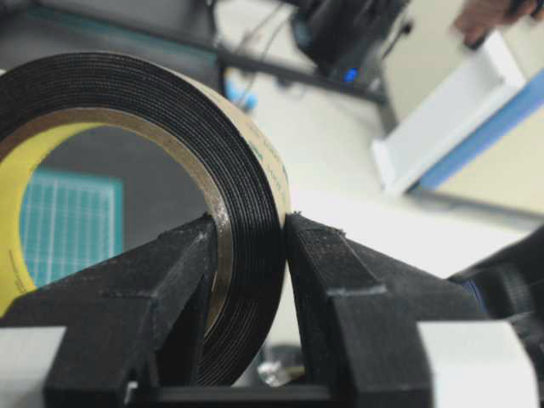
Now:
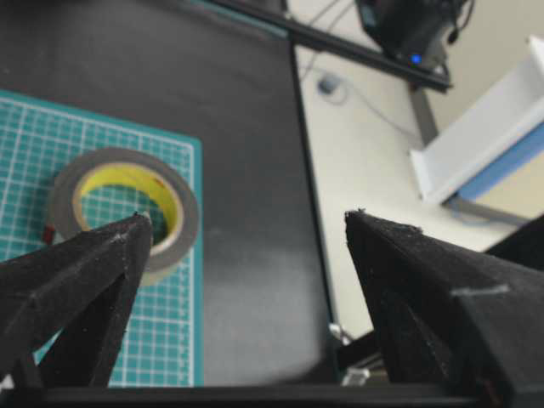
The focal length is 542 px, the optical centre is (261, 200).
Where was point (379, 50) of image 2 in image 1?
[315, 67]
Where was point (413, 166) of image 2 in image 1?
[375, 157]
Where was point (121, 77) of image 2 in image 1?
hidden
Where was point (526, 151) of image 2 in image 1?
[483, 140]
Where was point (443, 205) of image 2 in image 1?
[406, 194]
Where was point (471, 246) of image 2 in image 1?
[434, 234]
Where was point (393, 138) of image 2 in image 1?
[354, 129]
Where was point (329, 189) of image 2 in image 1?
[290, 186]
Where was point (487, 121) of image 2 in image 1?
[444, 111]
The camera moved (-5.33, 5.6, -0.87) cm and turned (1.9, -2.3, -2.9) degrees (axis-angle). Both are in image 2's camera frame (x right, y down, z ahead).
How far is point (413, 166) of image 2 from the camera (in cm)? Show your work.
Match in image 1: (375, 157)
Lens distortion: small
Without the rotation = (375, 157) rotated by (-1.9, 2.3, 2.9) degrees = (399, 181)
Shift in y = 181 − 166 = 15 px
Pixels from centre = 181 − 200 = -19 px
Depth = (focal length × move down − pixels from centre × move ahead) / shift = (542 × 5.6 − (-19) × (-0.87)) / 15 = (3035.2 − 16.53) / 15 = 3018.67 / 15 = 201.2 cm
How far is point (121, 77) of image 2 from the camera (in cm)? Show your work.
Match in image 1: hidden, so can't triangulate
Depth ≈ 54.0 cm
